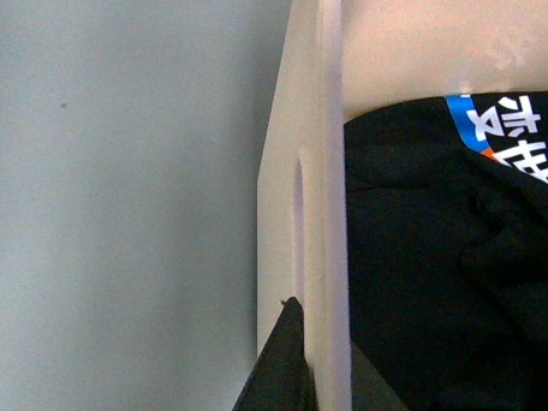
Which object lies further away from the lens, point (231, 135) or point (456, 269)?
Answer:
point (231, 135)
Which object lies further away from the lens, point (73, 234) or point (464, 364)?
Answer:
point (73, 234)
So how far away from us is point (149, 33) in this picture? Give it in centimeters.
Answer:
~31.6 centimeters
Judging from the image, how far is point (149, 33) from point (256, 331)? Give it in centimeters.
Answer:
~20.3 centimeters
